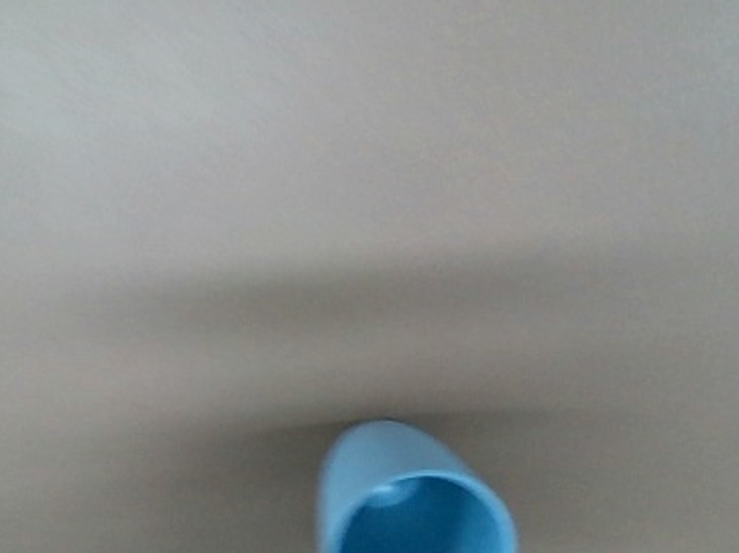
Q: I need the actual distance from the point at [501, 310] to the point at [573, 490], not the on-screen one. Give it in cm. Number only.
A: 10.9
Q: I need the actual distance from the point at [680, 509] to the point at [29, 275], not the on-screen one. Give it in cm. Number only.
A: 36.3
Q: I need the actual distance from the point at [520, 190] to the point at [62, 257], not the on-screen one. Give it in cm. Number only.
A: 22.4
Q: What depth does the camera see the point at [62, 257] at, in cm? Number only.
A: 36.7
